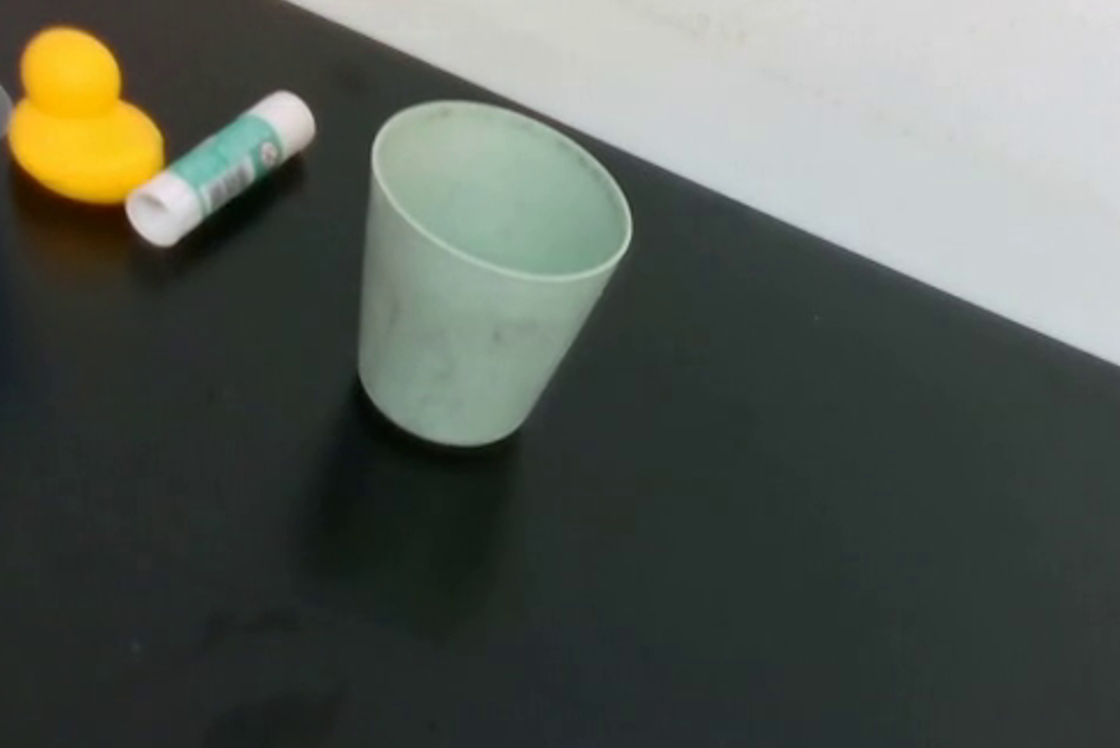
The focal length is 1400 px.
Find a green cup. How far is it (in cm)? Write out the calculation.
Position in the image: (501, 231)
Edges: (482, 443), (509, 111)
Size in pixels = √((509 − 482)² + (443 − 111)²) = 333 px
Actual size ≈ 10.5 cm
Distance from the camera = focal length × actual size / size in pixels = 1400 × 10.5 / 333 = 44.1 cm
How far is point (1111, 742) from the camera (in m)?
0.492
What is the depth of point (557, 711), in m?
0.414
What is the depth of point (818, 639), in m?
0.471
